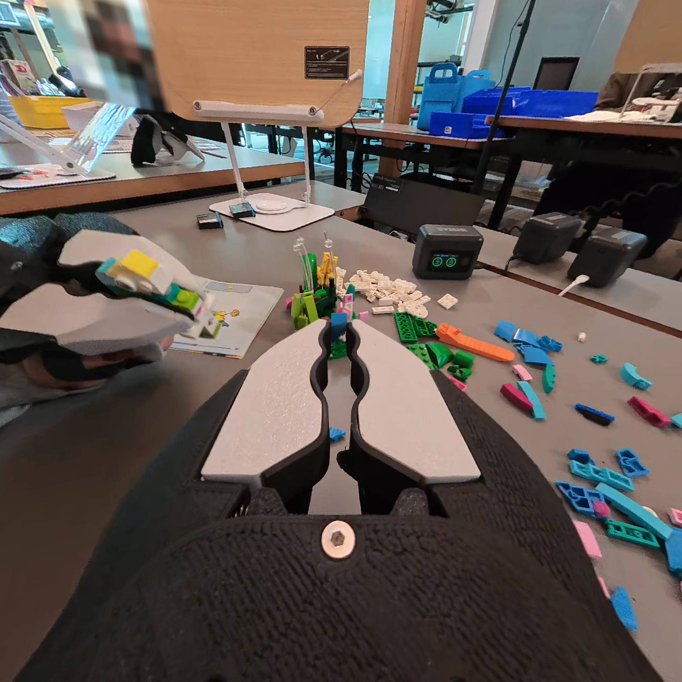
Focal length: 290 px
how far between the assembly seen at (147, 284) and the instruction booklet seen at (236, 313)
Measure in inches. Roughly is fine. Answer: Looks like 8 inches.
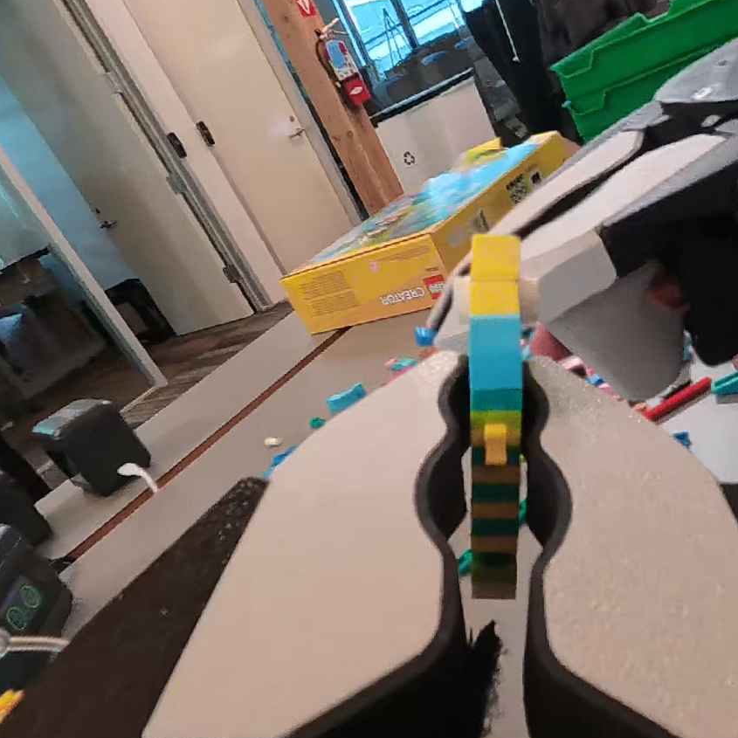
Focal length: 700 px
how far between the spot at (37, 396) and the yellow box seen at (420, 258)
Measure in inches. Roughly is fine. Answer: Looks like 168 inches.
